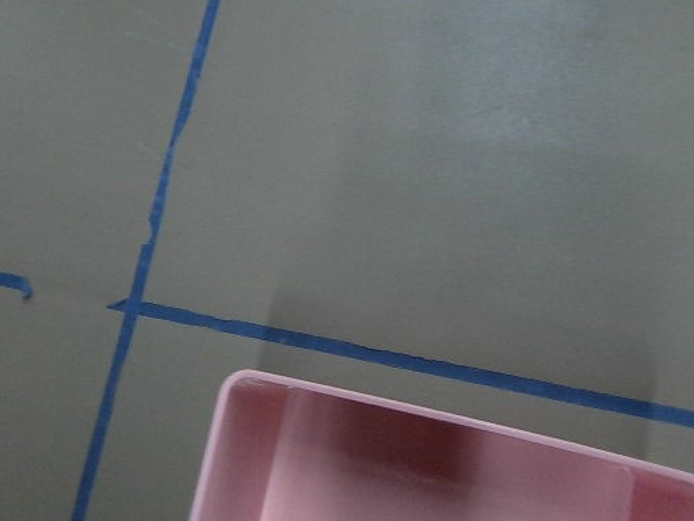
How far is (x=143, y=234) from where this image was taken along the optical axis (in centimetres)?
46.6

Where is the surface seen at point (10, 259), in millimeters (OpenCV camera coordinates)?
(-252, -1, 482)

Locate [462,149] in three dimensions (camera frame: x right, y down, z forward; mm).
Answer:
(82, -78, 436)

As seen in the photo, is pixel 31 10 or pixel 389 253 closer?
pixel 389 253

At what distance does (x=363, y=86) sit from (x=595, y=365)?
9.90 inches

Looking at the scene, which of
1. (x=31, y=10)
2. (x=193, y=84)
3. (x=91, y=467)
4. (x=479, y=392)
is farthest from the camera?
(x=31, y=10)

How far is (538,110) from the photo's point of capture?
43.1 cm

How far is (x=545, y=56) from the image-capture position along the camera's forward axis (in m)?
0.435

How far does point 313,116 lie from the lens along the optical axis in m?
0.458

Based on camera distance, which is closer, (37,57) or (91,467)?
(91,467)

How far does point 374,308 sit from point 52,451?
0.247m

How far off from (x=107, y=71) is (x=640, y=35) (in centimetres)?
39.9

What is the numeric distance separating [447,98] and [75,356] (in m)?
0.325

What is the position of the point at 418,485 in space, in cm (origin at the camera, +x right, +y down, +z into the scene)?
(4.6, 14.4, 40.7)

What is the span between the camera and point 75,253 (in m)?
0.473

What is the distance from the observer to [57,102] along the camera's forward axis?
495mm

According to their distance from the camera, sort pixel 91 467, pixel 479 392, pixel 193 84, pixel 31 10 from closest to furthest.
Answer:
pixel 479 392
pixel 91 467
pixel 193 84
pixel 31 10

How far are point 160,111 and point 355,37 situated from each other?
158 millimetres

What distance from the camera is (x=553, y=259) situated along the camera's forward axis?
415 millimetres

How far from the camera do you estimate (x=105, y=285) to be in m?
0.465

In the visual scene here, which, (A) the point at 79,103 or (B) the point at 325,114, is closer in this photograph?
(B) the point at 325,114

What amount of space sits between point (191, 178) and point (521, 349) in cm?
26.4

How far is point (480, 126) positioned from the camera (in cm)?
43.6
